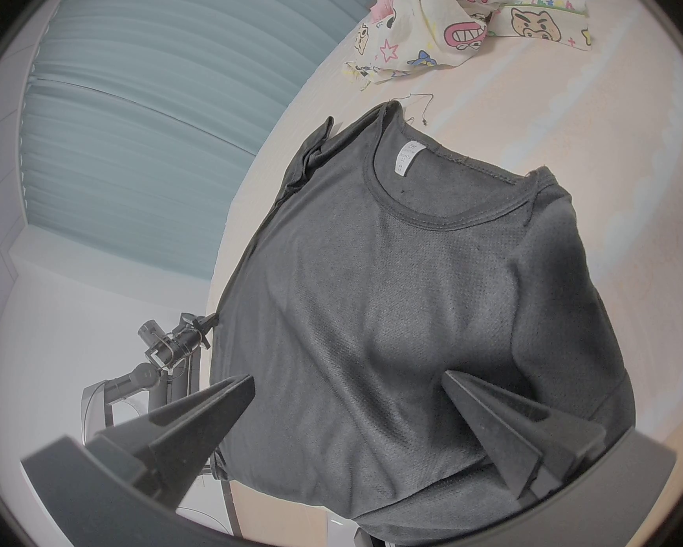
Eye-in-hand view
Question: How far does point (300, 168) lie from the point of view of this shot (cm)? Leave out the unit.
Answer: 29.0

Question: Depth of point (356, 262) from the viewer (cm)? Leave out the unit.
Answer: 16.4

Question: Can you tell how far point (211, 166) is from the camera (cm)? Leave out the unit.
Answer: 132.7

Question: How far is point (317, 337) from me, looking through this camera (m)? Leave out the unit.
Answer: 0.170

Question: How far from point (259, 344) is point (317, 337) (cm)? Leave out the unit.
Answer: 14.1

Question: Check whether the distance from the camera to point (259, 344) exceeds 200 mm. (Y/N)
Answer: Y

